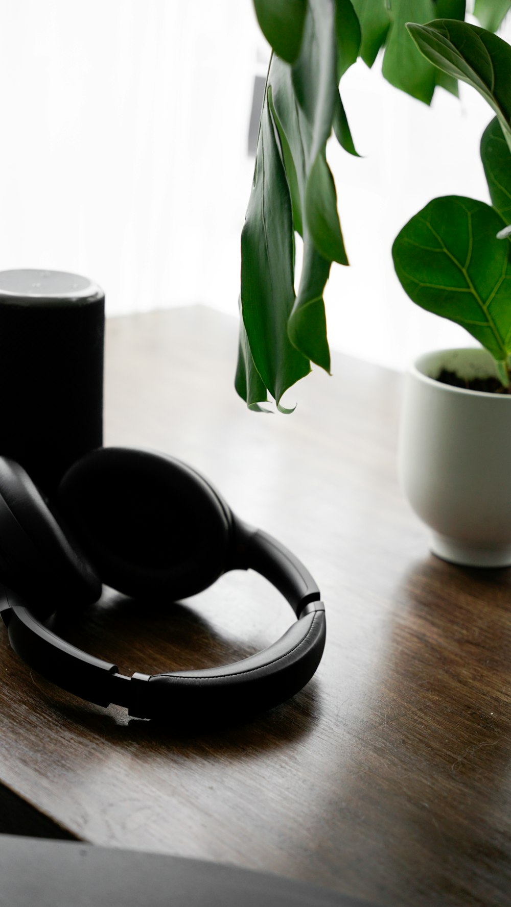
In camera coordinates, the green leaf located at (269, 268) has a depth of 75 cm.
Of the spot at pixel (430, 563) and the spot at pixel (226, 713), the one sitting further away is the spot at pixel (430, 563).
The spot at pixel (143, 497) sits 88 cm from the camera.
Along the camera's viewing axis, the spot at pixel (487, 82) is 84 cm out.
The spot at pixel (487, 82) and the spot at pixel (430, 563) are 36 cm apart.
